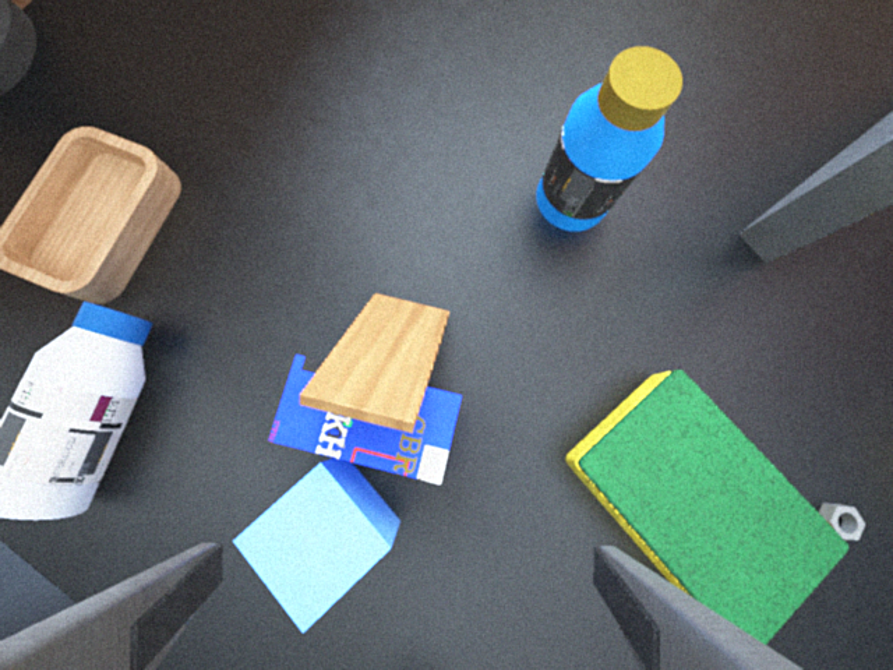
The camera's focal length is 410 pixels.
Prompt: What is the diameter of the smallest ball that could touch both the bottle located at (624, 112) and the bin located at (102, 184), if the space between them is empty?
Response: 22.1 centimetres.

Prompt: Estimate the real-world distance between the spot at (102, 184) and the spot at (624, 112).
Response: 29.0 centimetres.

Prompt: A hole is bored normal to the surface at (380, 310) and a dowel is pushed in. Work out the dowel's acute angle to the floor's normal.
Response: 49°.

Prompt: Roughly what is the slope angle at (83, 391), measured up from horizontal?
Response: 40°.

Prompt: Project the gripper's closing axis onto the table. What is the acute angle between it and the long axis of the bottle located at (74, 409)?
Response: 74°.

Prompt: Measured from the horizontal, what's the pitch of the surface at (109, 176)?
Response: 0°.

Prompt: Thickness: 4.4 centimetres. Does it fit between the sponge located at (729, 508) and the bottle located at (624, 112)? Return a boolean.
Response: True

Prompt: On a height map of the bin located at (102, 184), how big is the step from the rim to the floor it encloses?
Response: 1.6 centimetres.

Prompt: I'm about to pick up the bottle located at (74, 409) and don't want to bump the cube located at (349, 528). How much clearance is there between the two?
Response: 8.5 centimetres.

